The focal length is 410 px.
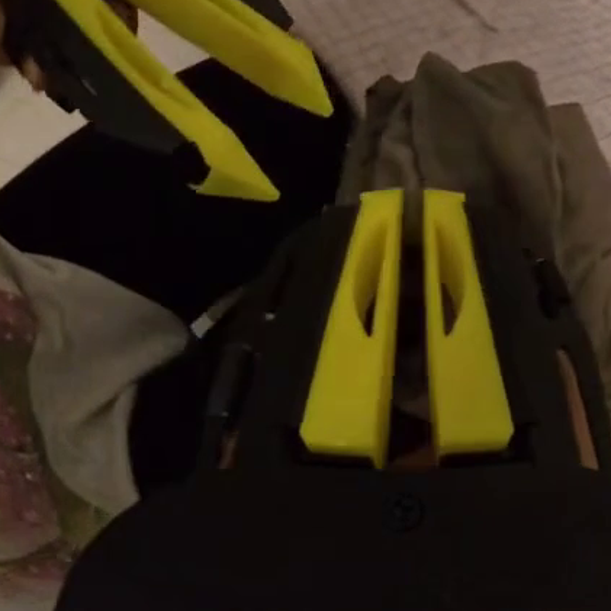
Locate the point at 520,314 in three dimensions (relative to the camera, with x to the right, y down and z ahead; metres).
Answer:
(0.042, 0.003, 0.074)

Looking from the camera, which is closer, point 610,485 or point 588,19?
point 610,485

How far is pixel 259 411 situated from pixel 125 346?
0.234 metres

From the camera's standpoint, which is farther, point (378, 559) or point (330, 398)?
point (330, 398)

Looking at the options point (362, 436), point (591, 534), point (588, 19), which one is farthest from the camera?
point (588, 19)

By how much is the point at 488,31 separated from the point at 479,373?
0.340 metres

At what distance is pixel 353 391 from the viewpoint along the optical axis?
0.072 metres

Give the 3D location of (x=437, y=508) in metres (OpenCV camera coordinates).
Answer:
(0.016, 0.028, 0.051)

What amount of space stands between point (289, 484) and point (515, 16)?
40.5cm

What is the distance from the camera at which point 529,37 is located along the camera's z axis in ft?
0.869

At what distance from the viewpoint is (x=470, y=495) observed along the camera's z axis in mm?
51

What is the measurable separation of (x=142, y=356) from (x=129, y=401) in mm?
31

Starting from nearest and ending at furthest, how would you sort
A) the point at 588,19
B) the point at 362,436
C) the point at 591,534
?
the point at 591,534 → the point at 362,436 → the point at 588,19

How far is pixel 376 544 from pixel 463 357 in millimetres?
37

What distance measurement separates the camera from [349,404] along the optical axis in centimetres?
7.1

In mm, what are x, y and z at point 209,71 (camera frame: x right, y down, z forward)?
(-80, -164, 272)

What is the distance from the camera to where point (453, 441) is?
0.206 feet

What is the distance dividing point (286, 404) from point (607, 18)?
479mm

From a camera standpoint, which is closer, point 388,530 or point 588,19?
point 388,530

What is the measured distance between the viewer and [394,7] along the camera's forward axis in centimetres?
28.7

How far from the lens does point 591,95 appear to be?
0.244m

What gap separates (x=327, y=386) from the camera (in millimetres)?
74

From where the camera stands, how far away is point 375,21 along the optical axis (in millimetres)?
286
